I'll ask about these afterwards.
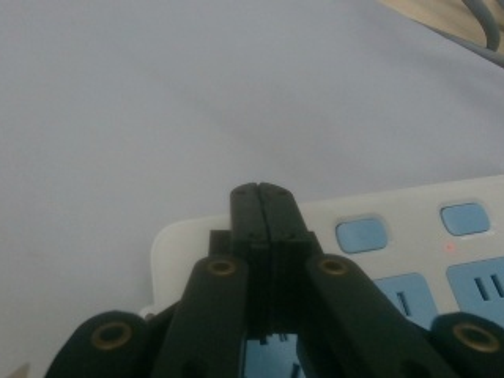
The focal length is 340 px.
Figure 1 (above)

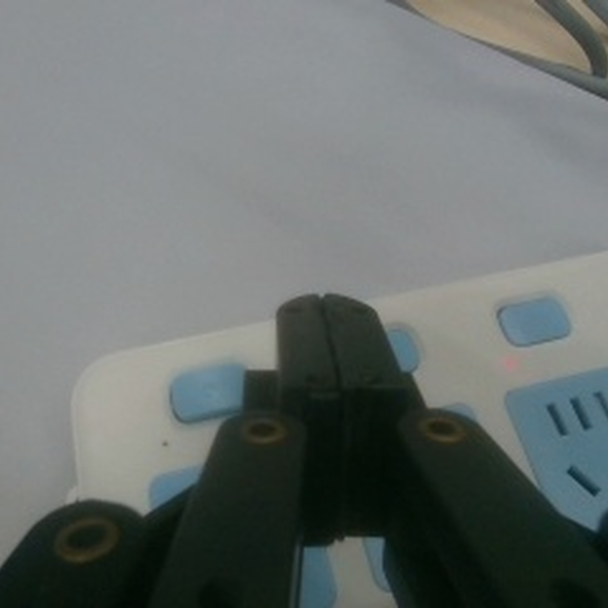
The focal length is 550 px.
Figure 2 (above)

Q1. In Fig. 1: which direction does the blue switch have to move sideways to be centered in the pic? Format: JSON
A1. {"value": "left"}

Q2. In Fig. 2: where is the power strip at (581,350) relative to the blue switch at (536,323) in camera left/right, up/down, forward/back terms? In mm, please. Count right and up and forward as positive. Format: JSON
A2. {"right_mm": 10, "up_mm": -7, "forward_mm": -3}

